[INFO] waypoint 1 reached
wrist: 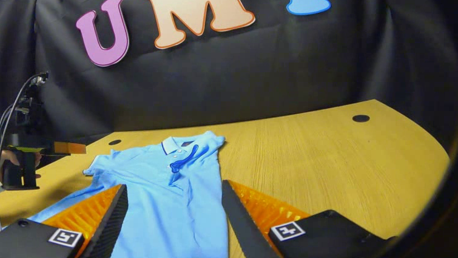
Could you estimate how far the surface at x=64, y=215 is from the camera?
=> The depth of the surface at x=64, y=215 is 73 mm.
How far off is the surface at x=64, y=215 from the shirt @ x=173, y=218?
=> The shirt @ x=173, y=218 and the surface at x=64, y=215 sit about 219 mm from each other.
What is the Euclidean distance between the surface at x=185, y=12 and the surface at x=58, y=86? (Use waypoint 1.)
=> Straight-line distance, the surface at x=185, y=12 to the surface at x=58, y=86: 745 mm.
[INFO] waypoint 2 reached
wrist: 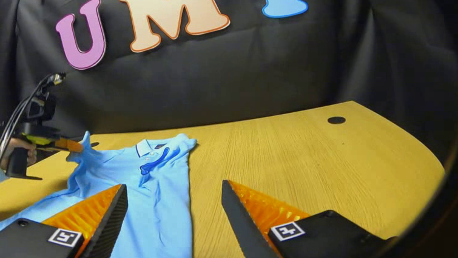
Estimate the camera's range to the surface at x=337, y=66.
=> In camera coordinates, the surface at x=337, y=66 has a depth of 594 mm.
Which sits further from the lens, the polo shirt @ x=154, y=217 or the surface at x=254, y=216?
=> From the camera's viewpoint, the farther of the surface at x=254, y=216 and the polo shirt @ x=154, y=217 is the polo shirt @ x=154, y=217.
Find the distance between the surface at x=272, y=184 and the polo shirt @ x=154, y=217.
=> As the crow flies, the surface at x=272, y=184 to the polo shirt @ x=154, y=217 is 203 mm.
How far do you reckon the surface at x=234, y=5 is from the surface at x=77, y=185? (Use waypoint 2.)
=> The estimated distance from the surface at x=77, y=185 to the surface at x=234, y=5 is 750 mm.
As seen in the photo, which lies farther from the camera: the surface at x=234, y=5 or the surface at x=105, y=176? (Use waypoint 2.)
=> Comparing the surface at x=105, y=176 and the surface at x=234, y=5, the more distant object is the surface at x=234, y=5.
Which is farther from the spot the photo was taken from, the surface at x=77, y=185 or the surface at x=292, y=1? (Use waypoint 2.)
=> Between the surface at x=77, y=185 and the surface at x=292, y=1, the more distant from the lens is the surface at x=292, y=1.
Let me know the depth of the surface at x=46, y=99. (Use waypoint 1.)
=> The distance between the lens and the surface at x=46, y=99 is 688 mm.
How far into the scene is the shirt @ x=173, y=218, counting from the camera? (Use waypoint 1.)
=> The shirt @ x=173, y=218 appears at a camera distance of 269 mm.
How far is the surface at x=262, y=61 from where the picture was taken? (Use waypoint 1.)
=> Seen from the camera, the surface at x=262, y=61 lies at a depth of 590 mm.
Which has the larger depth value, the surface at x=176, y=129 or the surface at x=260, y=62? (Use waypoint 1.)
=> Between the surface at x=176, y=129 and the surface at x=260, y=62, the object deeper in the scene is the surface at x=176, y=129.
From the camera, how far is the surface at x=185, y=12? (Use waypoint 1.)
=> The camera sees the surface at x=185, y=12 at a depth of 540 mm.
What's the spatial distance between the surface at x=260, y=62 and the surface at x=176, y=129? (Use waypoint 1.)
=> The actual distance between the surface at x=260, y=62 and the surface at x=176, y=129 is close to 406 mm.
